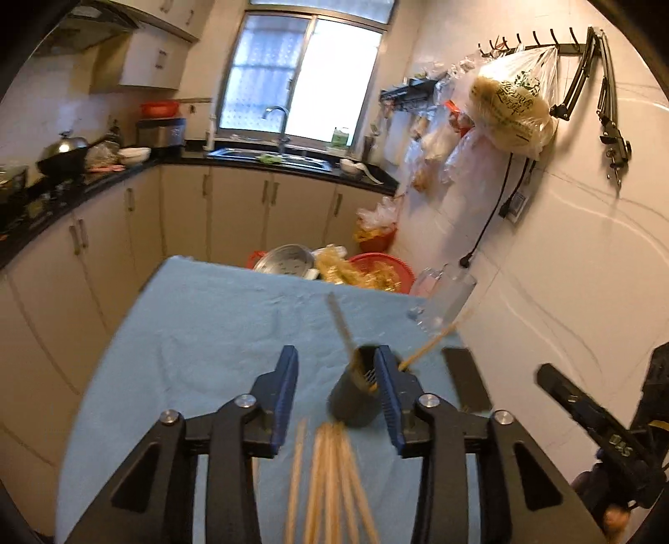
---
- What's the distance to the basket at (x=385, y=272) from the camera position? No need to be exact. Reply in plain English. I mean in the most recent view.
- Roughly 1.00 metres from the viewpoint.
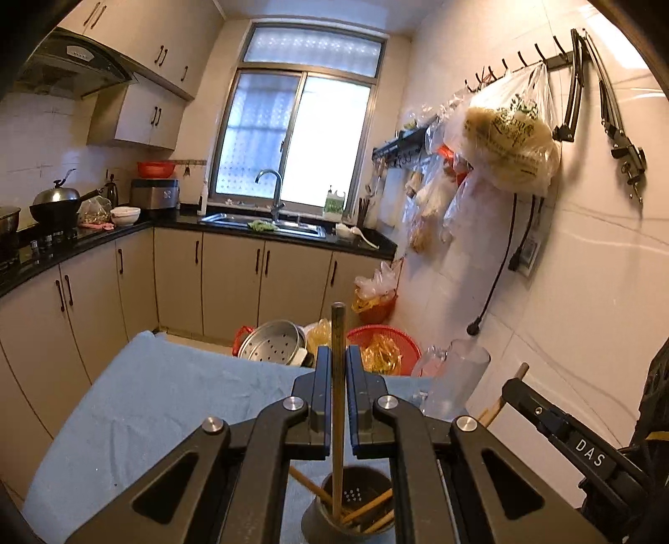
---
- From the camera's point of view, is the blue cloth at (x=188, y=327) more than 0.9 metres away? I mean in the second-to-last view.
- no
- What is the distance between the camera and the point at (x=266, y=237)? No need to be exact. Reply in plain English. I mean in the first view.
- It's 1.52 metres away.
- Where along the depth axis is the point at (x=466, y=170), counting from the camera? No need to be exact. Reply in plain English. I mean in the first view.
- Roughly 0.59 metres.
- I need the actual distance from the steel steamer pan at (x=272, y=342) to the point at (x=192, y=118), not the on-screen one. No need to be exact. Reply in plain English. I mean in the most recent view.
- They're about 1.85 metres apart.
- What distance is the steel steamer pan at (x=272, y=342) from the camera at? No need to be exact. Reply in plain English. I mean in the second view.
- 0.85 metres.
